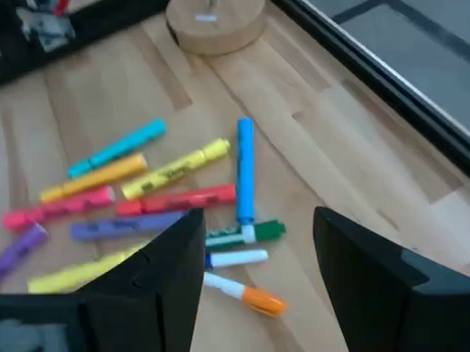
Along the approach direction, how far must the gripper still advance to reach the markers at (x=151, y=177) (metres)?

Looking down the gripper's axis, the fingertips are behind the markers at (x=151, y=177) by 0.221 m.

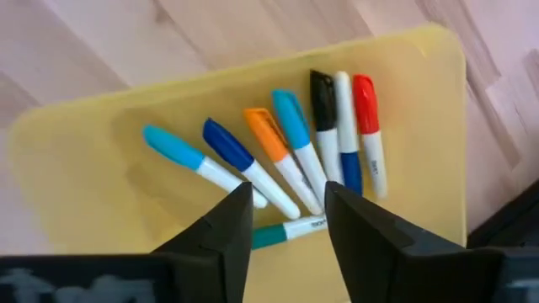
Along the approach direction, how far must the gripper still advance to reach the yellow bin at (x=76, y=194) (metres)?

Looking down the gripper's axis, the fingertips are behind the yellow bin at (x=76, y=194) by 0.060 m.

